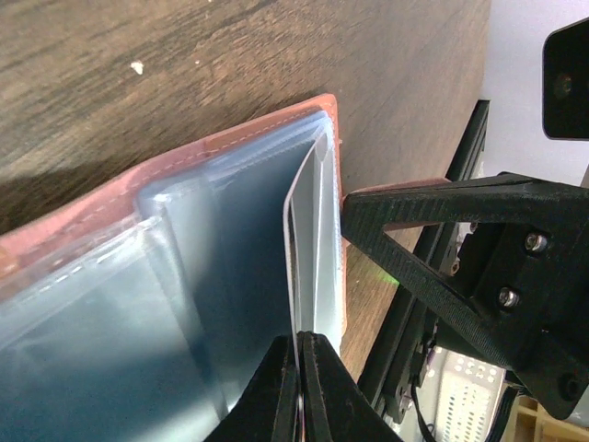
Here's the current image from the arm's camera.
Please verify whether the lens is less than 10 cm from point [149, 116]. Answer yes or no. yes
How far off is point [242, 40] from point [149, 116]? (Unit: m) roughly 0.031 m
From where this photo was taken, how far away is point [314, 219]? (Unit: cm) roughly 11.6 cm
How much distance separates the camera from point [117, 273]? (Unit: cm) roughly 6.0 cm
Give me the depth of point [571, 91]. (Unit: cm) roughly 13.8 cm
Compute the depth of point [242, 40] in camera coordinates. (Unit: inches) roughly 3.2 in
